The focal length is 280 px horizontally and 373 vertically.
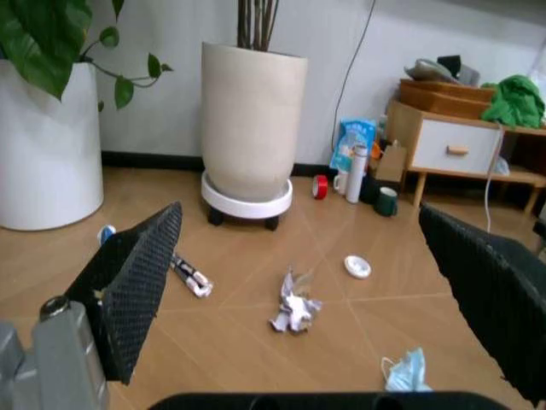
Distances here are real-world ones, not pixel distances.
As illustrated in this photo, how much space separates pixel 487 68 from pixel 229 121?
171.4 centimetres

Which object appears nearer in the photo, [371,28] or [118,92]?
[118,92]

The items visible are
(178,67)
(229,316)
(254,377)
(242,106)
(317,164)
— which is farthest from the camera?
(317,164)

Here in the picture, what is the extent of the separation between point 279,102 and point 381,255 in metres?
0.611

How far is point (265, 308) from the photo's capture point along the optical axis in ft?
2.633

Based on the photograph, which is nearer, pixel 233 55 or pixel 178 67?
pixel 233 55

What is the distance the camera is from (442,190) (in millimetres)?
1751

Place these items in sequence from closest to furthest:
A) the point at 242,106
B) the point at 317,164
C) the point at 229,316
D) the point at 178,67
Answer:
1. the point at 229,316
2. the point at 242,106
3. the point at 178,67
4. the point at 317,164

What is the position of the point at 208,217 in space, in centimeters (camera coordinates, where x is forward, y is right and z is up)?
(112.0, -25.1, -3.2)

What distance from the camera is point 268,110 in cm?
93.8

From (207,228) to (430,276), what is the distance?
87.1 cm

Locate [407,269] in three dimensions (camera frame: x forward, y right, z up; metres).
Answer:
(1.045, 0.529, -0.181)

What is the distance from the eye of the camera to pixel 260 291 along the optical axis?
854mm

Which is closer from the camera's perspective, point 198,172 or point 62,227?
point 62,227

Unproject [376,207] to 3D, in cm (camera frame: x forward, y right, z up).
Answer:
(138.4, 54.2, -0.4)

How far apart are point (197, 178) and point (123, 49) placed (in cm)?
55.6

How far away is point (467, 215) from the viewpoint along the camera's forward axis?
151.0 cm

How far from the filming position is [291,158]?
1.079m

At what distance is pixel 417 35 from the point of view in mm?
1521

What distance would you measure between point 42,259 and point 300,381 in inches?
32.25

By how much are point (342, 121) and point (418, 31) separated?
1.856 feet

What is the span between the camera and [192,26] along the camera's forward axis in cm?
128.7

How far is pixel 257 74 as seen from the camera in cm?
89.3
